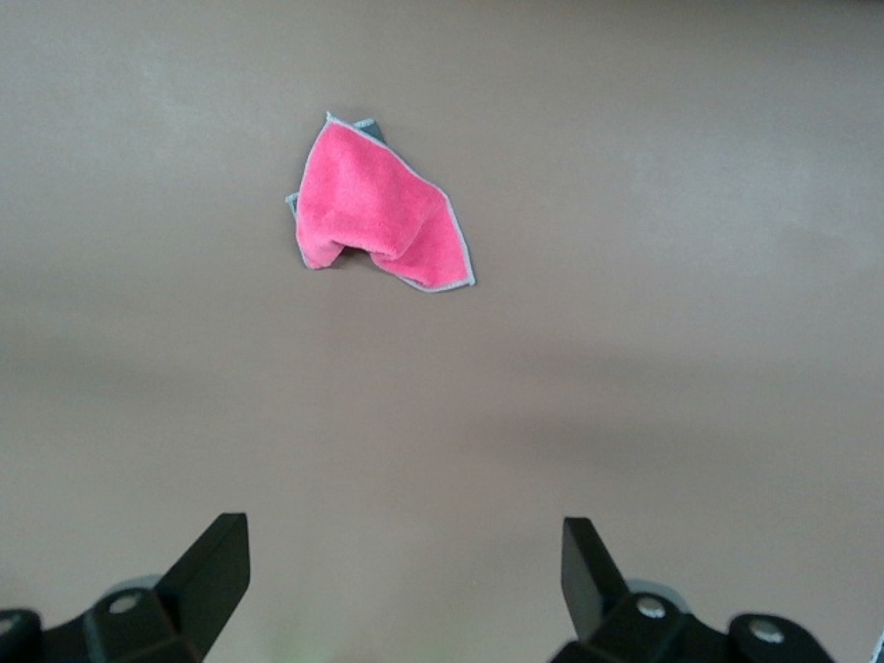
the towel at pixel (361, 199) L/R of the jaws: left
gripper advance to level with the towel: 34.9 centimetres
fingers-to-towel vertical offset, gripper frame: up: 14.4 centimetres
